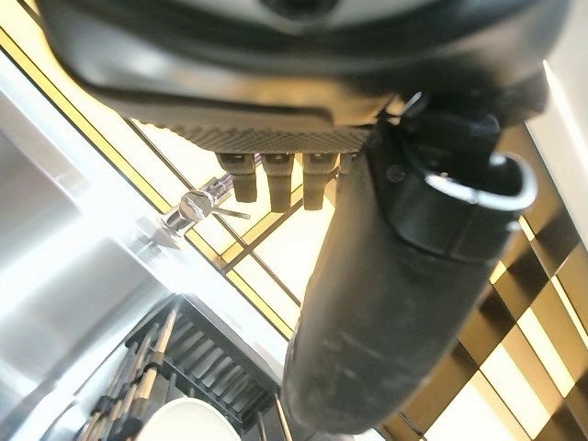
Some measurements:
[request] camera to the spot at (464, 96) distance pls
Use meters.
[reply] 0.050 m
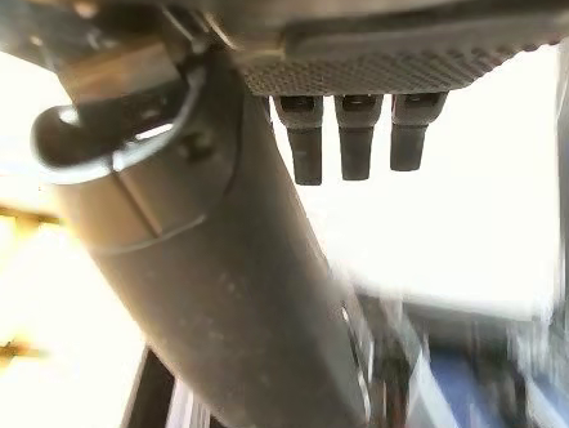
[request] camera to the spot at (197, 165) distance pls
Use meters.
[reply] 0.055 m
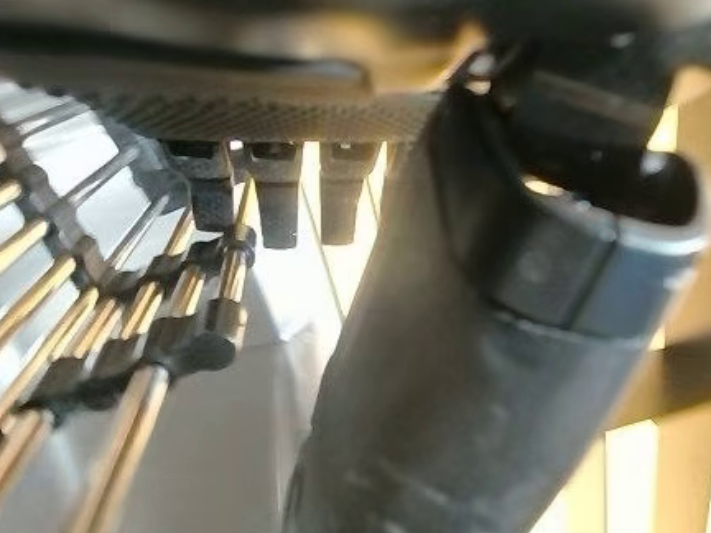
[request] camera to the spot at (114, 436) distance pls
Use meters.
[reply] 0.118 m
